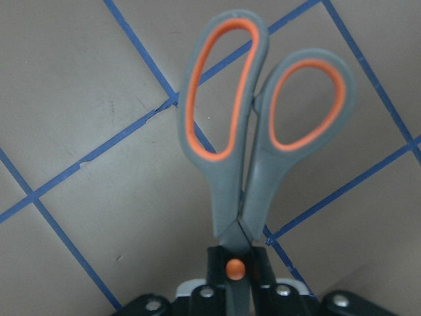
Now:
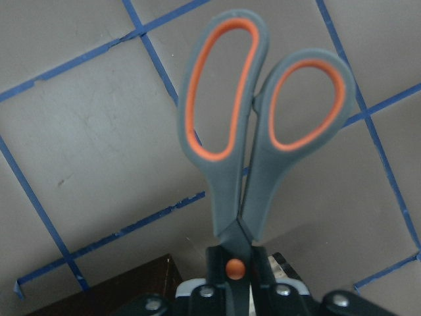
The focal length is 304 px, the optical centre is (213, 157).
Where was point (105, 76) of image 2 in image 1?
[146, 148]
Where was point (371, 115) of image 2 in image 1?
[418, 145]
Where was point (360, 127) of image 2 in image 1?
[408, 158]
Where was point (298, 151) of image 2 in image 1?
moved
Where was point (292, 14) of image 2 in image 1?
hidden
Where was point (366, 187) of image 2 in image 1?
out of view
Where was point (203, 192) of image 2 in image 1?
hidden
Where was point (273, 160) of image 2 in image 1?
moved
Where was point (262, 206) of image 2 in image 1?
moved
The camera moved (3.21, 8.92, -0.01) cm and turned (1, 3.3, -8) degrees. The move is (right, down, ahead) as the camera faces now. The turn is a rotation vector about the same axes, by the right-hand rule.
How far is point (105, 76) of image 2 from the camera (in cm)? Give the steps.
Match in image 1: (146, 148)
Lens distortion: small
Without the rotation = (146, 148) rotated by (-1, -3.3, 8) degrees = (129, 143)
Parallax in y = 143 - 76 = 67 px
Pixels from centre = 143 - 157 = -14 px
Depth = (focal length * move down - pixels from centre * move ahead) / parallax = (304 * 8.92 - (-14) * (-0.01)) / 67 = (2711.68 - 0.14) / 67 = 2711.54 / 67 = 40.5 cm
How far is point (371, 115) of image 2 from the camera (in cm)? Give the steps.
Match in image 1: (418, 145)
Lens distortion: small
Without the rotation = (418, 145) rotated by (-1, -3.3, 8) degrees = (393, 177)
Parallax in y = 177 - 115 = 62 px
Pixels from centre = 177 - 157 = 20 px
Depth = (focal length * move down - pixels from centre * move ahead) / parallax = (304 * 8.92 - 20 * (-0.01)) / 62 = (2711.68 - (-0.2)) / 62 = 2711.88 / 62 = 43.7 cm
